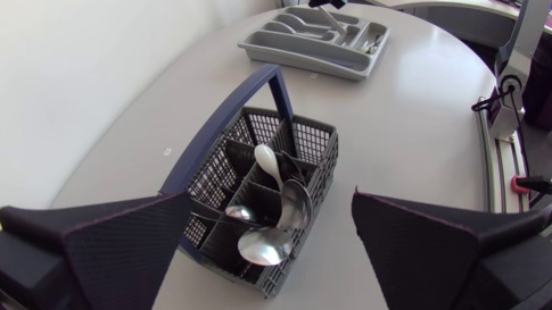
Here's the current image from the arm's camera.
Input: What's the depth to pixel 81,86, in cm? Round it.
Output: roughly 52 cm
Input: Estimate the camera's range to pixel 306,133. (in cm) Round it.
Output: roughly 36 cm
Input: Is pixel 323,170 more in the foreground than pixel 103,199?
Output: yes
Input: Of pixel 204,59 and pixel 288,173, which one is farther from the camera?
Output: pixel 204,59
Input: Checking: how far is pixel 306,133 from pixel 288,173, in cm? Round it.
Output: roughly 7 cm
